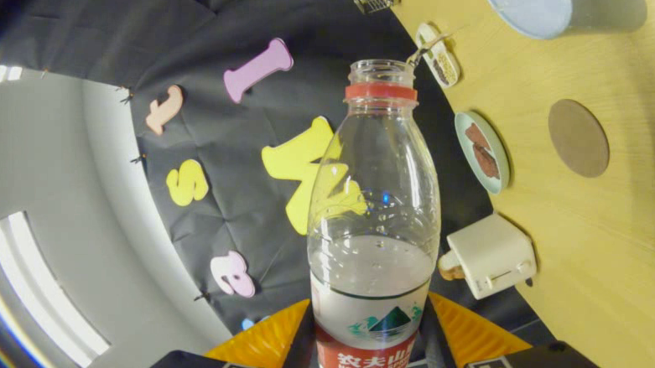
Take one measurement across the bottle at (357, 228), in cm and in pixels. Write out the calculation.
True span ≈ 5.1 cm
Endpoints: (308, 228), (439, 228)
Span in the image = 439 − 308 = 131 px
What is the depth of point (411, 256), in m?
0.099
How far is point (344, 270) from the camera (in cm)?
9.8
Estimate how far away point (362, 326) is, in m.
0.101
